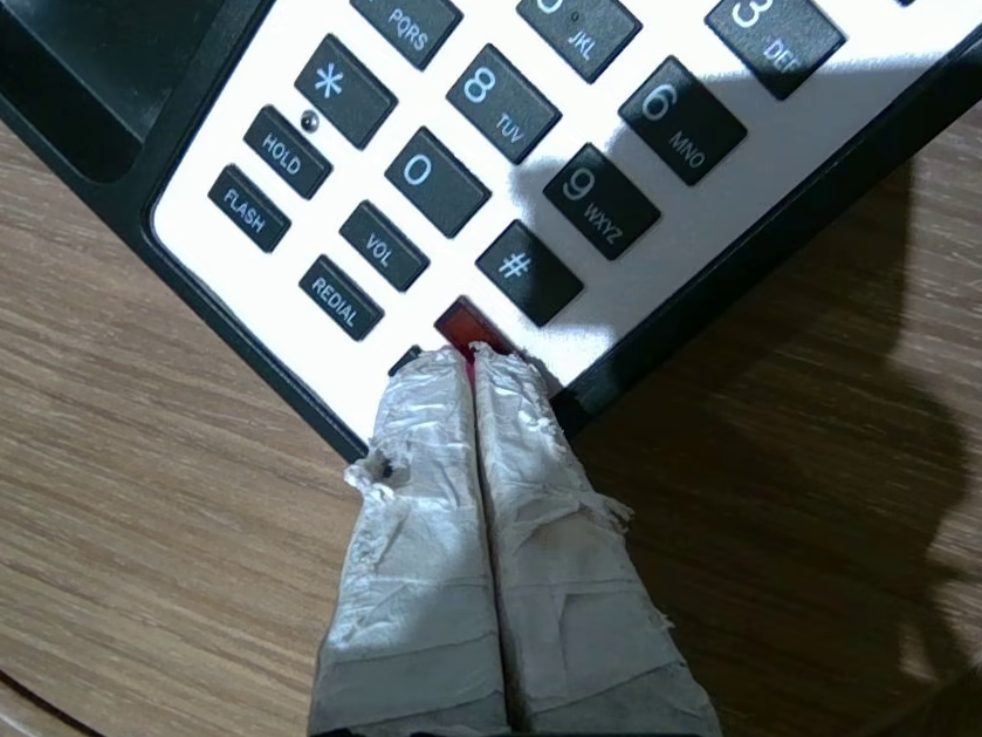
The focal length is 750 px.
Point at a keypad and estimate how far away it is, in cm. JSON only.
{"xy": [506, 108], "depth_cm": 10.6}
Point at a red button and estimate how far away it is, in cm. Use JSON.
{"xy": [464, 325], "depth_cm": 11.9}
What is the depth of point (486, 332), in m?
0.119
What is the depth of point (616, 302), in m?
0.111
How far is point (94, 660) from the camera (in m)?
0.209
